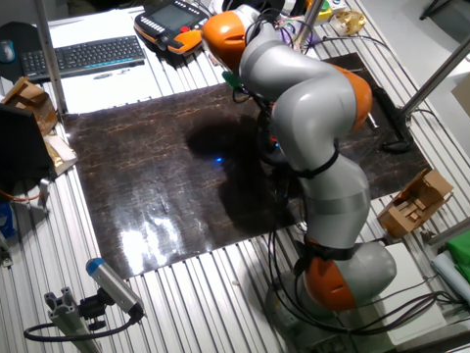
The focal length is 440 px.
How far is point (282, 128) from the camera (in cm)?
89.5
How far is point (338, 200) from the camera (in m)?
0.923
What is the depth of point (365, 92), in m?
0.904
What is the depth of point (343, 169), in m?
0.910
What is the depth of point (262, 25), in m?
1.112
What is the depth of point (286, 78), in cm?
99.8
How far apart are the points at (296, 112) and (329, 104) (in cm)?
6.7
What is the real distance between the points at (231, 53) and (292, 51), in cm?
20.9
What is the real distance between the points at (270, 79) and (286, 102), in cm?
13.6
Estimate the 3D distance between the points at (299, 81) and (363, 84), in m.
0.137
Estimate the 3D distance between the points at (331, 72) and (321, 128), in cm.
14.7
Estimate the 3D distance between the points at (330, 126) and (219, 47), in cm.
41.4
